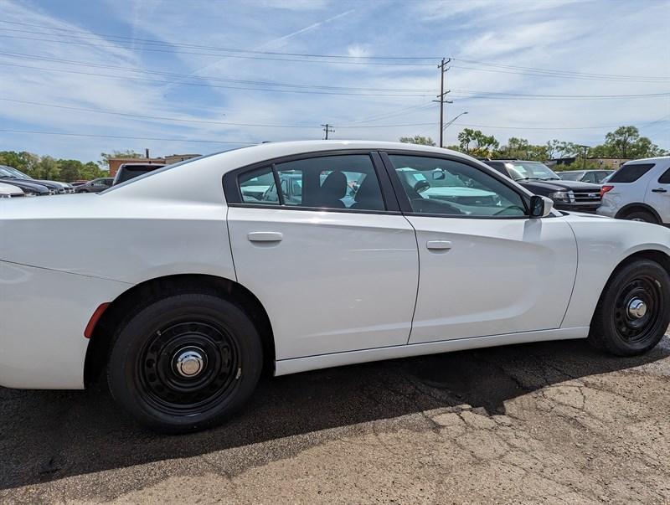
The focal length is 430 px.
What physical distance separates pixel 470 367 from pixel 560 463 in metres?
1.03

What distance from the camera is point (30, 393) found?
269 centimetres

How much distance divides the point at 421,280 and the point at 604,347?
1745mm

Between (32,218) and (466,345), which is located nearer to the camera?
(32,218)

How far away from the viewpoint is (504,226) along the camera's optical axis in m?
2.74

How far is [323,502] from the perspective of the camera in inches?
71.4

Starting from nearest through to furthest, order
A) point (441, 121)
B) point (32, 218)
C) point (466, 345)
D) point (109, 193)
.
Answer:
point (32, 218) → point (109, 193) → point (466, 345) → point (441, 121)

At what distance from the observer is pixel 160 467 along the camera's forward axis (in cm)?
200

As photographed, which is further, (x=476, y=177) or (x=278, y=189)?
(x=476, y=177)

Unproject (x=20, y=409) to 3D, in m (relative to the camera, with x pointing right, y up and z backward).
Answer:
(-1.82, -0.91, -2.48)

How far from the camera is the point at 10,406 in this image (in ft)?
8.22

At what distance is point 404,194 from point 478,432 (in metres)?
1.40

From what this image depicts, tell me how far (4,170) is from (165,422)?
17370mm

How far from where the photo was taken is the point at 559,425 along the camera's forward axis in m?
2.39

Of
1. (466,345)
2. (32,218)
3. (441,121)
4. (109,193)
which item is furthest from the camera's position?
(441,121)

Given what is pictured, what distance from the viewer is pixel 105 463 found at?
2020mm

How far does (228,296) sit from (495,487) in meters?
1.55

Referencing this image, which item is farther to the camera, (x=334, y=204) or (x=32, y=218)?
(x=334, y=204)

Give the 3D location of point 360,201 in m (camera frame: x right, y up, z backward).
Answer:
(0.15, 0.30, -2.54)

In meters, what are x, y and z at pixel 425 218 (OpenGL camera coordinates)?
(0.54, 0.21, -2.57)

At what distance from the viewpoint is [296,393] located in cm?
272

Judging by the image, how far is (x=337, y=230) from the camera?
2340 mm

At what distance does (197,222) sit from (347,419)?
1363 millimetres
